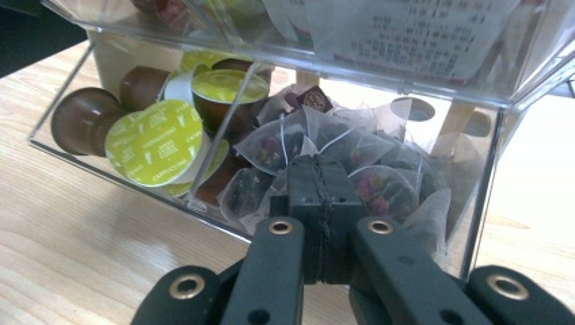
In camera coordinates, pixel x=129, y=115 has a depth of 19.2 centimeters.
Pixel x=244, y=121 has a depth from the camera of 18.8 centimeters.
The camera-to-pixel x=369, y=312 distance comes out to 6.7 centimeters.
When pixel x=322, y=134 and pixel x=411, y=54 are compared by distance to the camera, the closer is pixel x=411, y=54.
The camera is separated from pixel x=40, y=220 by 24.0 centimeters.
